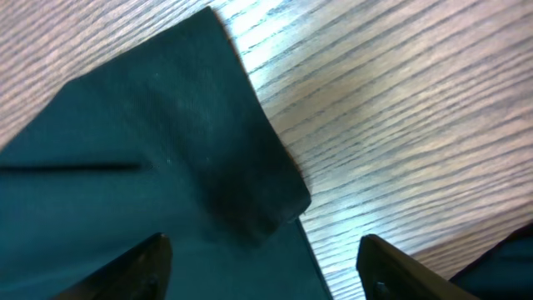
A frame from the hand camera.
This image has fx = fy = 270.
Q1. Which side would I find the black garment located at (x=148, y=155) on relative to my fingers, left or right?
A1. left

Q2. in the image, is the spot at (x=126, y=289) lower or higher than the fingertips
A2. lower

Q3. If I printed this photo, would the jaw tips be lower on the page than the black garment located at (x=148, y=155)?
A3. yes

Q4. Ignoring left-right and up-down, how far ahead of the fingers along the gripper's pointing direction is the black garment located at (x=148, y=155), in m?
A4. approx. 0.091 m

